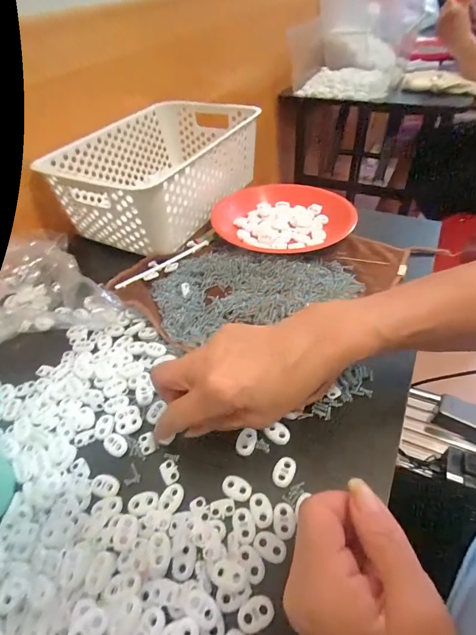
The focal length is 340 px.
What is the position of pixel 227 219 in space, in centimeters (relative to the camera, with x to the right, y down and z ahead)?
(-1.6, -14.4, 50.0)

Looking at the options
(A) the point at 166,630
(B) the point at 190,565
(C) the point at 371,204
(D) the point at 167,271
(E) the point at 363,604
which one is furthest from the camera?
(C) the point at 371,204

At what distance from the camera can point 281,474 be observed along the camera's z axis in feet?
0.867

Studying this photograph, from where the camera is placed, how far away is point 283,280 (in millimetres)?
409

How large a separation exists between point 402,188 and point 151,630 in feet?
3.952

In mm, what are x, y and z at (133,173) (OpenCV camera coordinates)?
(-151, -207, 494)

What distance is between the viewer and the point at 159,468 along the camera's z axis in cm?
27.7

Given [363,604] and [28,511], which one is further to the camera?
[28,511]

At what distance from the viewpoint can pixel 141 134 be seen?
48.6 centimetres

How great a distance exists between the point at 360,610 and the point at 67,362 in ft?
1.065

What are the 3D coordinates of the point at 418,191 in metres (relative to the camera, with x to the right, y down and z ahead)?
(0.572, -0.400, 1.089)

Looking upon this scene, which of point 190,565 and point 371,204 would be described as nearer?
point 190,565

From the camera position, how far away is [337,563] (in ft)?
0.555

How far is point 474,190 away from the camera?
41.41 inches

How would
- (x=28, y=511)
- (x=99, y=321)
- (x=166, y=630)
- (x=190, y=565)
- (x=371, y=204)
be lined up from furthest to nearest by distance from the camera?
(x=371, y=204)
(x=99, y=321)
(x=28, y=511)
(x=190, y=565)
(x=166, y=630)

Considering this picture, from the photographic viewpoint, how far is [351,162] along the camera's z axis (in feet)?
4.033

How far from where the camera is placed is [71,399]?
32.4cm

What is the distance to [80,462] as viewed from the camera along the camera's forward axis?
0.939 feet

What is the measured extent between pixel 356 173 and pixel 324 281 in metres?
1.084

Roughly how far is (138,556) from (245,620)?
78 mm

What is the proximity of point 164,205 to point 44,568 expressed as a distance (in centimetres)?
36.7

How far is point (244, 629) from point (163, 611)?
50mm

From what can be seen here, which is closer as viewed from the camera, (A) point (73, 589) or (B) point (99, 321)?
(A) point (73, 589)
